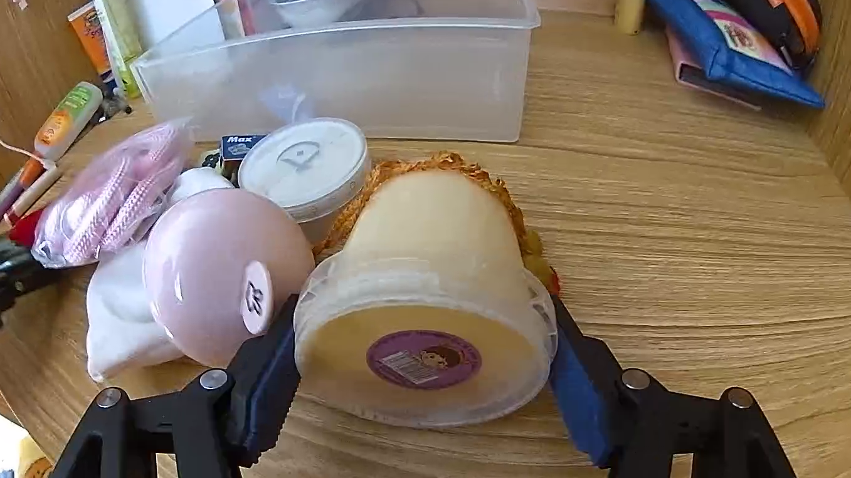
The camera's distance to the cream plastic tub comes out to 7 cm.
The span of the cream plastic tub from edge to edge is 6 cm.
